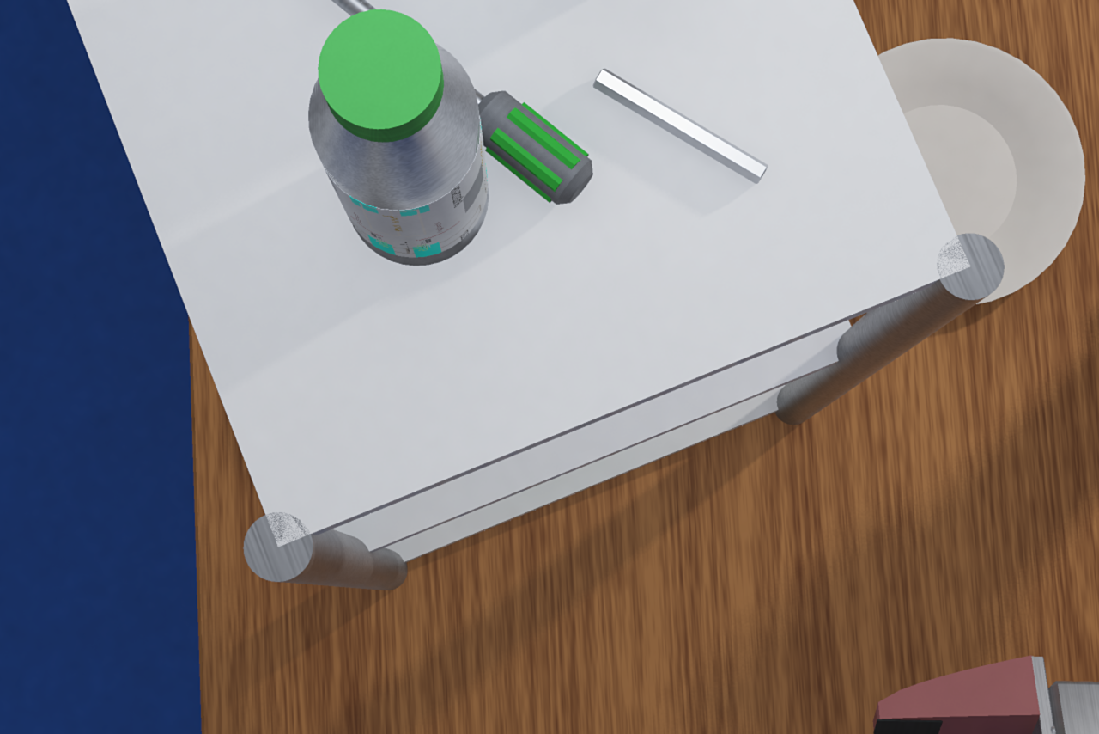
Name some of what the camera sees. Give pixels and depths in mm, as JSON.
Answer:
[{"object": "bottle", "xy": [400, 137], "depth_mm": 457}]

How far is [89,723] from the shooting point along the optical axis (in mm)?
1658

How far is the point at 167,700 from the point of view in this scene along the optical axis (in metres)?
1.66

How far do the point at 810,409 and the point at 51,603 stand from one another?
3.187ft

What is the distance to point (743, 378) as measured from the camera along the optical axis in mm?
781

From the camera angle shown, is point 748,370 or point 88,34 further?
point 748,370

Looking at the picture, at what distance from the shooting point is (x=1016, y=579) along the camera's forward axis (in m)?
0.98

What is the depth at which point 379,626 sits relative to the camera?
0.98 metres

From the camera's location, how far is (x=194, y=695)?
5.452ft

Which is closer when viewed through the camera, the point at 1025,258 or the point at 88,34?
the point at 88,34

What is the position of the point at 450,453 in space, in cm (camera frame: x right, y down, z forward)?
(-3.1, 2.7, 57.7)

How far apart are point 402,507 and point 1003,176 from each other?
0.42m

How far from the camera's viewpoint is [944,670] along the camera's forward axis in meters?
0.98

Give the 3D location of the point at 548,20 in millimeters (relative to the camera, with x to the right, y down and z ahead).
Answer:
(0, -112, 595)

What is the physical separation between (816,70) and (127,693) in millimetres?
1229

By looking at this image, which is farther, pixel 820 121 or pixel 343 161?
pixel 820 121

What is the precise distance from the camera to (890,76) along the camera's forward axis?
1.00 meters

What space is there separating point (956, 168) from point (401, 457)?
0.53 m
